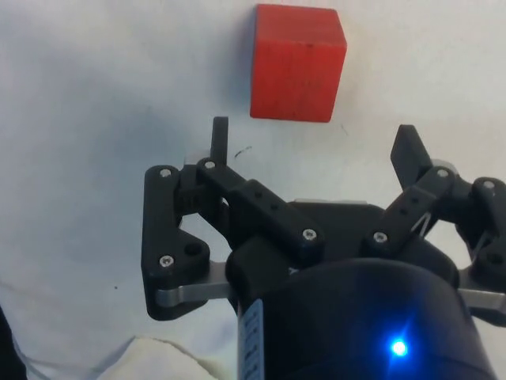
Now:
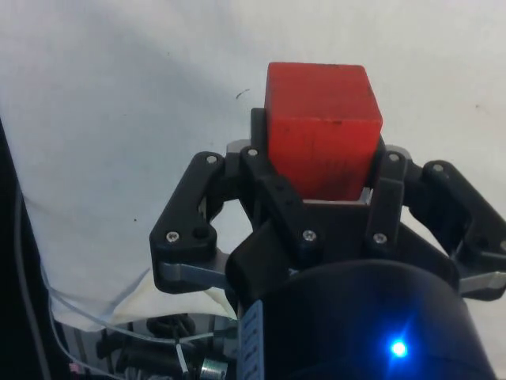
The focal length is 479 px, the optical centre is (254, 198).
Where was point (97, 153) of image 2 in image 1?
[67, 218]
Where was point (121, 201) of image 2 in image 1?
[99, 268]
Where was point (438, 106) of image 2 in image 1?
[484, 162]
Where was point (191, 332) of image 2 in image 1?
out of view
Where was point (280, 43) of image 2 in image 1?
hidden
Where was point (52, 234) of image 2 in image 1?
[20, 303]
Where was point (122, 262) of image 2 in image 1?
[103, 330]
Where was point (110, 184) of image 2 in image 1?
[84, 251]
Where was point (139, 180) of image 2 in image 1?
[119, 246]
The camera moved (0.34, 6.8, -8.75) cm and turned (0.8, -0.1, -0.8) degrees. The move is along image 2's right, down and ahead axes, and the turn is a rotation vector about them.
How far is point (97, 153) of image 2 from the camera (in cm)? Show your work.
Match in image 1: (67, 218)
Lens distortion: small
Without the rotation = (67, 218) rotated by (-0.8, 0.1, 0.8) degrees = (68, 222)
Disparity in y = 222 − 153 = 69 px
Pixels from centre = 222 − 198 = 24 px
Depth = (focal length × move down − pixels from centre × move ahead) / disparity = (479 × 6.8 − 24 × (-8.75)) / 69 = (3257.2 − (-210)) / 69 = 3467.2 / 69 = 50.2 cm
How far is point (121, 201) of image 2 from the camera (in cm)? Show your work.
Match in image 1: (99, 268)
Lens distortion: small
Without the rotation = (99, 268) rotated by (-0.8, 0.1, 0.8) degrees = (99, 273)
Disparity in y = 273 − 201 = 72 px
Pixels from centre = 273 − 198 = 75 px
Depth = (focal length × move down − pixels from centre × move ahead) / disparity = (479 × 6.8 − 75 × (-8.75)) / 72 = (3257.2 − (-656.25)) / 72 = 3913.45 / 72 = 54.4 cm
